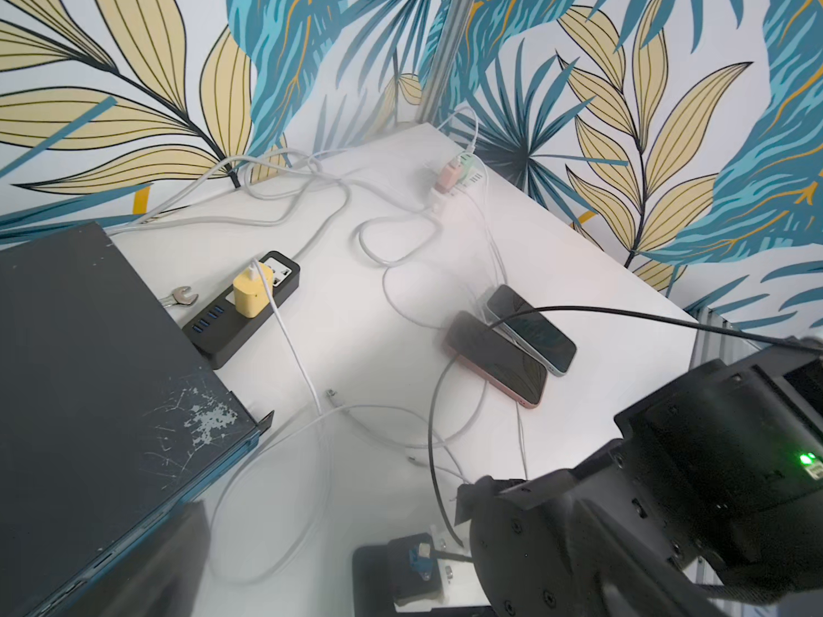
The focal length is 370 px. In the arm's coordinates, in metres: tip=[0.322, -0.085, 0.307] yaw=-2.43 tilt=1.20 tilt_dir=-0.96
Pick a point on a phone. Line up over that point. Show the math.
Phone: pixel (496, 359)
Where the gripper would land: (293, 610)
Gap right in the image ≈ 0.232 m
Gap up in the image ≈ 0.260 m
Image right, in the arm's axes = (cos(yaw), sin(yaw)) = (cos(-2.43), sin(-2.43)) = (-0.757, -0.653)
Image up, in the arm's axes = (-sin(yaw), cos(yaw)) = (0.653, -0.757)
Move = gap right * image right + gap up * image up = 0.232 * (-0.757, -0.653) + 0.260 * (0.653, -0.757) = (-0.006, -0.348) m
New position = tip + move = (0.322, -0.085) + (-0.006, -0.348) = (0.316, -0.433) m
Length of the move = sqrt((-0.006)^2 + (-0.348)^2) = 0.348 m
Already lined up (within 0.02 m)? 0.348 >= 0.02, so no
